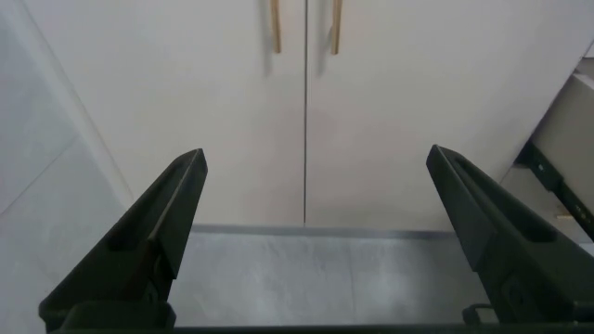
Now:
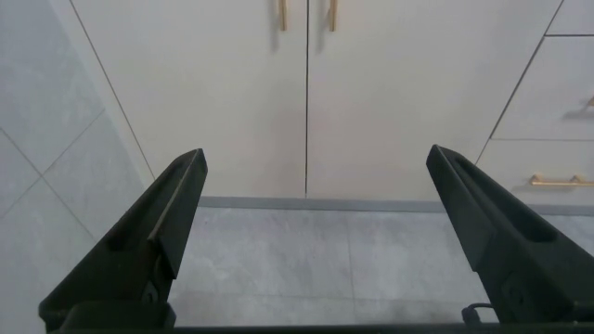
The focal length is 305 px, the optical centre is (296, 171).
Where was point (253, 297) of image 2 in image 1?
out of view
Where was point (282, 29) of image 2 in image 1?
[276, 51]
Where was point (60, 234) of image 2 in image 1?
[20, 284]
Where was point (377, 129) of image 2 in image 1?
[384, 158]
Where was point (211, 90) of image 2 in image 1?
[197, 116]
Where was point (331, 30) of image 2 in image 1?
[334, 52]
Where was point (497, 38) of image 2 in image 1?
[525, 61]
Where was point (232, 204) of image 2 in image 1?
[225, 229]
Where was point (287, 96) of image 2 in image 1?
[283, 122]
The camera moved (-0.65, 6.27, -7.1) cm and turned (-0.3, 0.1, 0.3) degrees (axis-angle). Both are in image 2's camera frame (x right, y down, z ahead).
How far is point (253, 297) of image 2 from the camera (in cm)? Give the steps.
Same point in image 1: out of view, so can't triangulate
Depth ~ 77.3 cm
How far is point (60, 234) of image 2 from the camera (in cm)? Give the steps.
Same point in image 1: (20, 284)
Lens distortion: small
With the camera's turn undone = (20, 284) rotated by (0.3, -0.1, -0.3) degrees = (20, 284)
Parallax in y = 284 - 234 = 50 px
Pixels from centre = 284 - 171 = 113 px
Depth = (focal length * move down - pixels from centre * move ahead) / parallax = (305 * 6.27 - 113 * (-7.1)) / 50 = (1912.35 - (-802.3)) / 50 = 2714.65 / 50 = 54.3 cm
